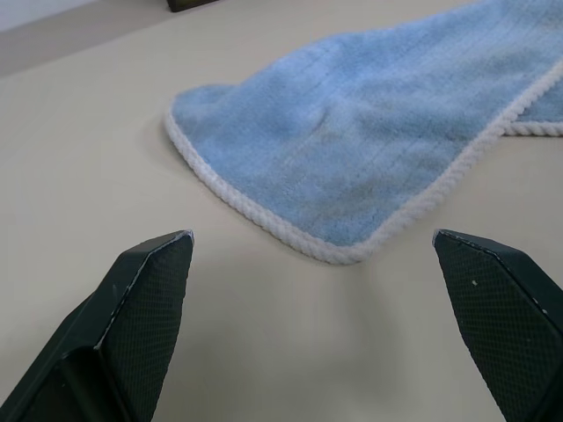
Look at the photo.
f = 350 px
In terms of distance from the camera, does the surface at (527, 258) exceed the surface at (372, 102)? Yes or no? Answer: No.
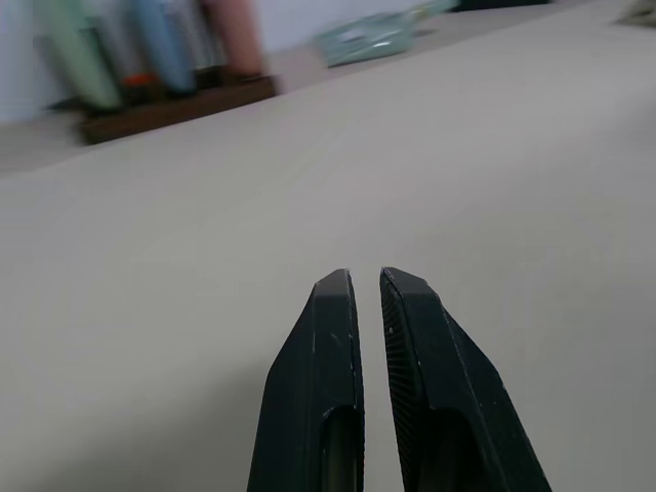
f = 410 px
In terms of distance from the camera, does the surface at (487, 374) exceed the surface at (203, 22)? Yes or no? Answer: No.
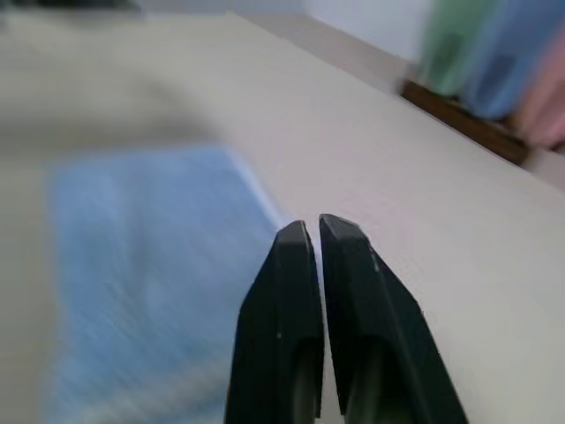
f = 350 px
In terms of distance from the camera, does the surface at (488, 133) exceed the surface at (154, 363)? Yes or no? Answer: Yes.
